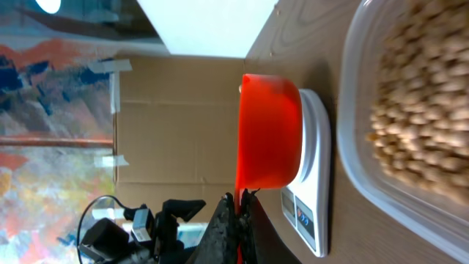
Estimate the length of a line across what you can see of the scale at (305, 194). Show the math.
Actual span ~ 21.6 cm
Edges: (303, 240), (307, 90)
Apparent span = sqrt((307 - 303)**2 + (240 - 90)**2) = 150 px
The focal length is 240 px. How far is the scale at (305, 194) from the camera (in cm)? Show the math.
Distance = focal length * actual span / apparent span = 240 * 21.6 / 150 = 34.6 cm
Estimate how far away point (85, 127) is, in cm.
111.8
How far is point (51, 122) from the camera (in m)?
1.112
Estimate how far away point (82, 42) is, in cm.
110.3
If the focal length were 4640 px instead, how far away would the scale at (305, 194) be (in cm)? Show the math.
Distance = focal length * actual span / apparent span = 4640 * 21.6 / 150 = 668.2 cm
